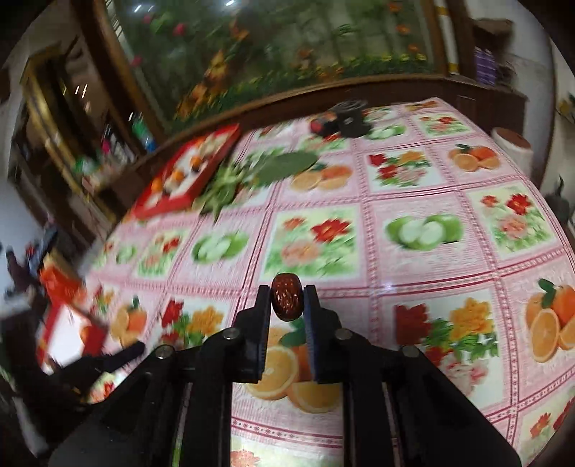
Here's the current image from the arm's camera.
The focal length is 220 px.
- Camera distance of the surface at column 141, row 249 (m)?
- About 0.346m
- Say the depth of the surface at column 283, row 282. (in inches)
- About 4.7in
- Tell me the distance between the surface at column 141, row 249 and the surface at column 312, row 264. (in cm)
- About 32.1cm
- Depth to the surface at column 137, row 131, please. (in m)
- About 1.122m
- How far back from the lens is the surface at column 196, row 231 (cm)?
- About 31.8cm
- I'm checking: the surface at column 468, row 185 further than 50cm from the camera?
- No
